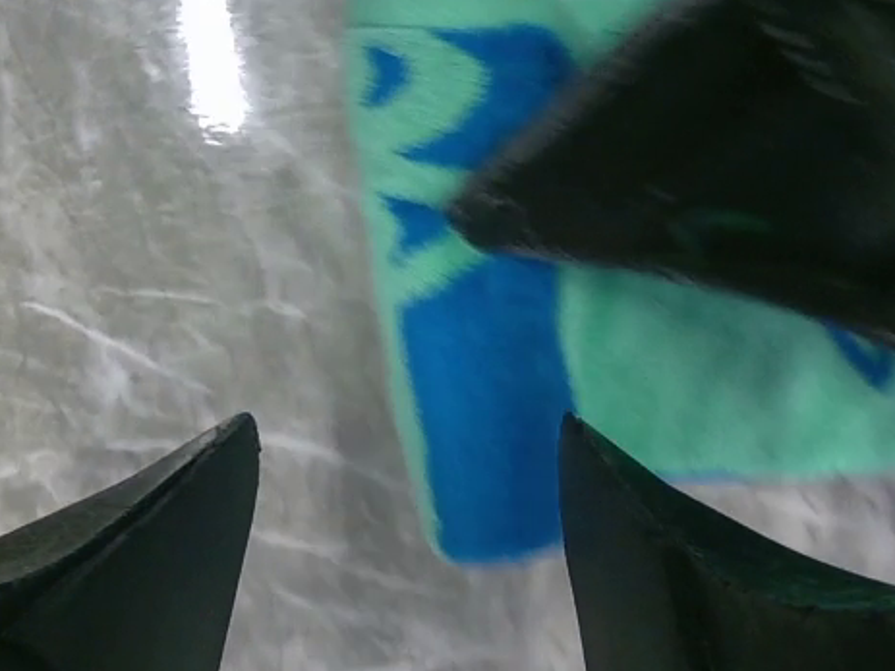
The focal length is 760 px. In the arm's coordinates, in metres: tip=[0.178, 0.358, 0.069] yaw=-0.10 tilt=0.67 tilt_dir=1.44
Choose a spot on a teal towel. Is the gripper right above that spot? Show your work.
Teal towel: at (718, 385)
Where the gripper would land: (405, 406)
Offset right in the picture ≈ 0.083 m
Offset up in the picture ≈ -0.004 m
Picture right, in the arm's axes = (cos(yaw), sin(yaw)) = (cos(-0.10), sin(-0.10)) = (0.995, -0.100)
Picture up, in the arm's axes = (-sin(yaw), cos(yaw)) = (0.100, 0.995)
Move = offset right × picture right + offset up × picture up = 0.083 × (0.995, -0.100) + (-0.004) × (0.100, 0.995) = (0.082, -0.012) m
New position = tip + move = (0.178, 0.358) + (0.082, -0.012) = (0.260, 0.346) m
Length of the move = √(0.082² + (-0.012)²) = 0.083 m
Lined up (within 0.02 m)? 0.083 ≥ 0.02, so no
